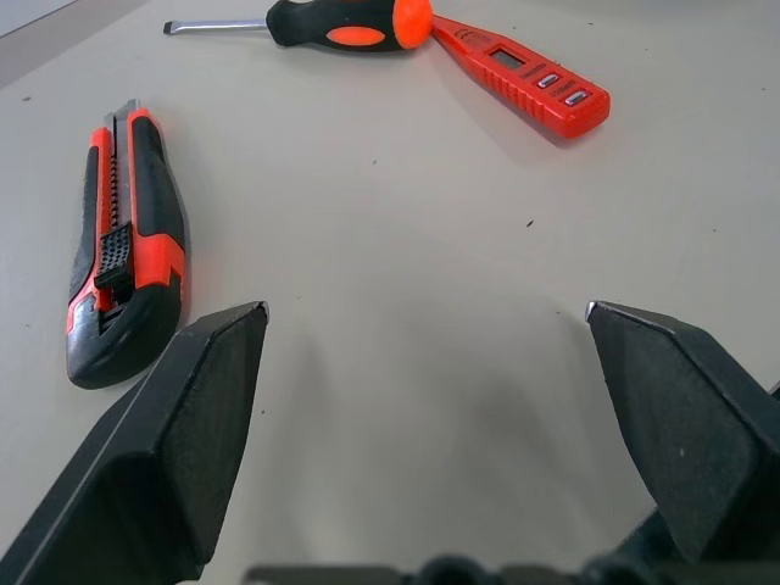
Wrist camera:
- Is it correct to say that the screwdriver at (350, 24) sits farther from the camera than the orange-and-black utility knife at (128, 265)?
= yes
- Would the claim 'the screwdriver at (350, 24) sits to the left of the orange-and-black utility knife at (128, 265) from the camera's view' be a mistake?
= yes
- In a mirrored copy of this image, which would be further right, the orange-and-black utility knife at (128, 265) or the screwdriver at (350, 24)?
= the orange-and-black utility knife
